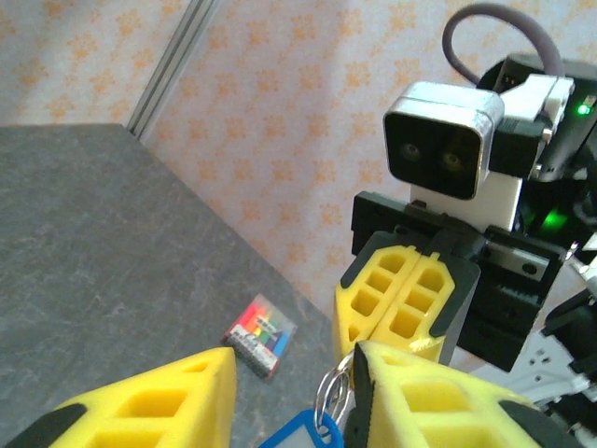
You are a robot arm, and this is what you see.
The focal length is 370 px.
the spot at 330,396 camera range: 5.2 inches
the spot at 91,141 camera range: 28.5 inches
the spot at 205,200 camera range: 35.0 inches
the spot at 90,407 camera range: 2.5 inches
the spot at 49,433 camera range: 2.2 inches
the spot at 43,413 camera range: 14.1 inches
